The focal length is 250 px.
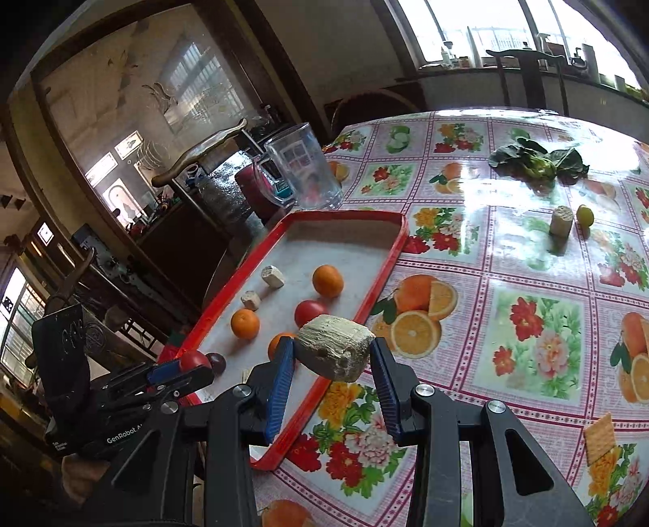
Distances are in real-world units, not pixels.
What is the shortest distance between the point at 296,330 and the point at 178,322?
1.157 meters

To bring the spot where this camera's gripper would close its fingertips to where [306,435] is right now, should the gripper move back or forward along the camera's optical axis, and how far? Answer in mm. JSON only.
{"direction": "forward", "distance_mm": 53}

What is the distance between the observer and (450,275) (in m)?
0.231

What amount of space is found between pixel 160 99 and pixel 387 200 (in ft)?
5.026

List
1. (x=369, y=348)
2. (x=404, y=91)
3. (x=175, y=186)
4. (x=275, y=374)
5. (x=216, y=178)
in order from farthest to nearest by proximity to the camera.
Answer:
1. (x=404, y=91)
2. (x=216, y=178)
3. (x=175, y=186)
4. (x=369, y=348)
5. (x=275, y=374)

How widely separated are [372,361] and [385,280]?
0.150 metres

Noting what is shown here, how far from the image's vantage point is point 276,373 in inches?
3.49

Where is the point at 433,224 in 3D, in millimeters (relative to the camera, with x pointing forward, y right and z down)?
(291, 129, -69)

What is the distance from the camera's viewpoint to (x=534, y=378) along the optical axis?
0.432 feet

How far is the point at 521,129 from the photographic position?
30.1 cm

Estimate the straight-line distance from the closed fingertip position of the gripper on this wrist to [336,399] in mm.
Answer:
95

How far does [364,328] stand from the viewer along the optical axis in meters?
0.120

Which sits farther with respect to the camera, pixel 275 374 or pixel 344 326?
pixel 344 326

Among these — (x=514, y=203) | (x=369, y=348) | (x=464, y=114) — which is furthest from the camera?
(x=464, y=114)

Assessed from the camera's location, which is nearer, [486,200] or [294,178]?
[486,200]

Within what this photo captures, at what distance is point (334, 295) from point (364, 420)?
0.133m

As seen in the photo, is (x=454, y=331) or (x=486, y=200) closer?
(x=454, y=331)

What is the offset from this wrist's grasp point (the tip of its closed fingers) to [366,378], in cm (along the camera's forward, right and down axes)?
(7.0, 2.8, 4.8)

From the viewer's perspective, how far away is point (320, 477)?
151mm

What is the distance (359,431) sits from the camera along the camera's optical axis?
0.169 m

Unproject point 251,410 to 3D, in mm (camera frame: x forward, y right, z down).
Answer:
(72, -27, 43)

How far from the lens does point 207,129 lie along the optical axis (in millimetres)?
1294

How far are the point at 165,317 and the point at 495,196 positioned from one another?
135.2 centimetres

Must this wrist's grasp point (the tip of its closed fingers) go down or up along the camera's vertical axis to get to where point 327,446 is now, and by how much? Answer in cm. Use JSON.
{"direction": "down", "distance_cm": 9.9}

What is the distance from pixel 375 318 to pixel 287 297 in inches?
4.71

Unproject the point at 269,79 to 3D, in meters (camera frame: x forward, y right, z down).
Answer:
(1.201, -0.405, -1.300)

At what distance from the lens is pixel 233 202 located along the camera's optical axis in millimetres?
756
